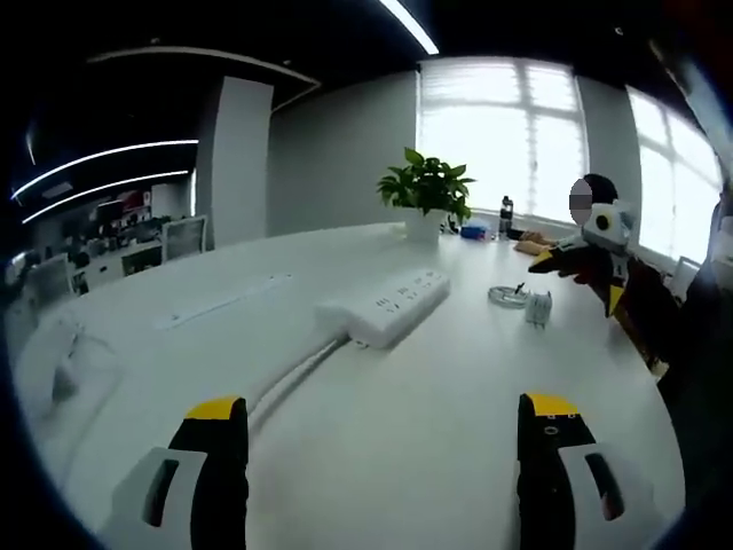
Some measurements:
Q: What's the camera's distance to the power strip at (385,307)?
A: The power strip at (385,307) sits 0.8 feet from the camera.
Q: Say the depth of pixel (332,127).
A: Looking through the camera, pixel (332,127) is about 8.3 feet away.
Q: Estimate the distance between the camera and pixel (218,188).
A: The scene depth at pixel (218,188) is 7.0 feet.
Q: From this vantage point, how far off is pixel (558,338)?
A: The camera is separated from pixel (558,338) by 0.8 feet.
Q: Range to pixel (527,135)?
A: The range from the camera to pixel (527,135) is 5.4 feet.
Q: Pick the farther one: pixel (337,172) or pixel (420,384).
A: From the camera's viewpoint, the farther of pixel (337,172) and pixel (420,384) is pixel (337,172).
